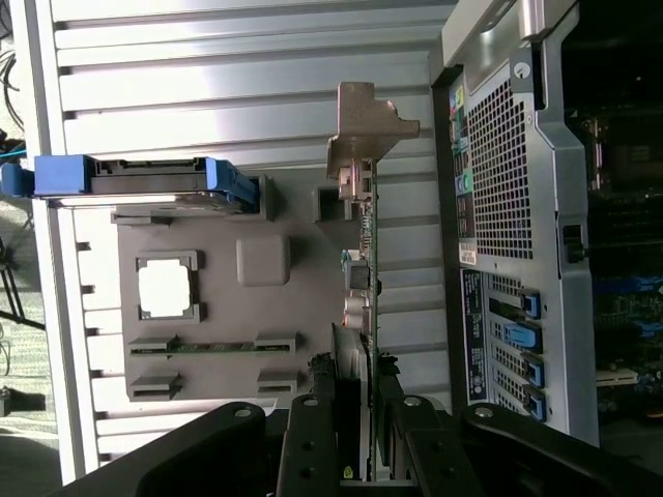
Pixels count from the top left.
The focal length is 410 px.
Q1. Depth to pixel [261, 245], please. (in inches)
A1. The depth is 9 inches.

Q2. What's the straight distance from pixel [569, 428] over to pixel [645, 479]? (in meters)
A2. About 0.16 meters.

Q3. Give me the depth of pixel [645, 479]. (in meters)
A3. Close to 0.08 meters.

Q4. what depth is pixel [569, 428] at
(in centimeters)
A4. The camera is 21 centimeters from pixel [569, 428].

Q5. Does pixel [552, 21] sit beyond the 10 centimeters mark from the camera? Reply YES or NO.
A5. YES.

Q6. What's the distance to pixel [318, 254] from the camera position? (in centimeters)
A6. Looks like 37 centimeters.

